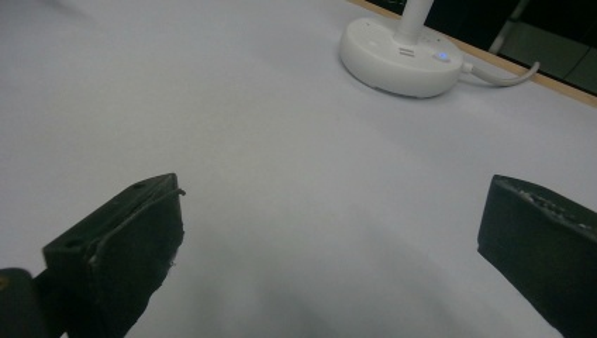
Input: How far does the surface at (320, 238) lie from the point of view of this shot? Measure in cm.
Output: I'd estimate 16.0cm.
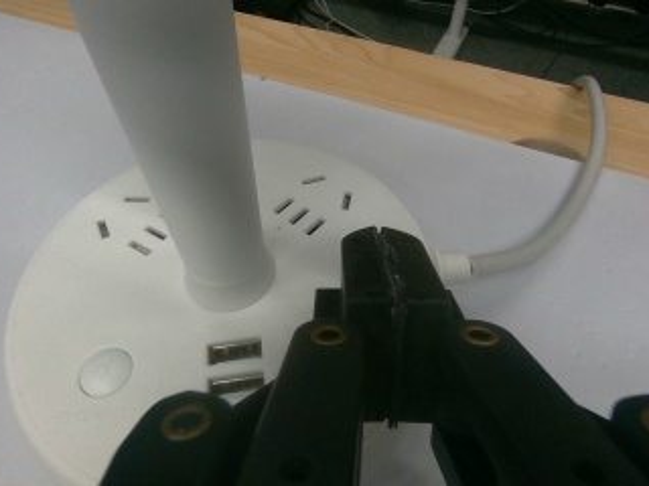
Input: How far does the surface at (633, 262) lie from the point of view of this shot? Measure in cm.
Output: I'd estimate 16.4cm.
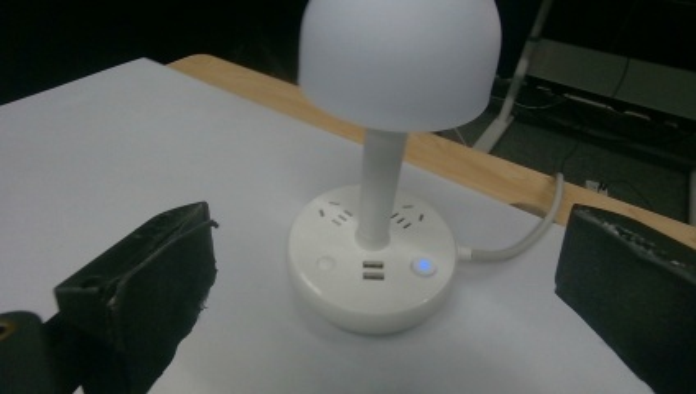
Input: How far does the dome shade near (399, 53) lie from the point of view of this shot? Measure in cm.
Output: I'd estimate 12.8cm.
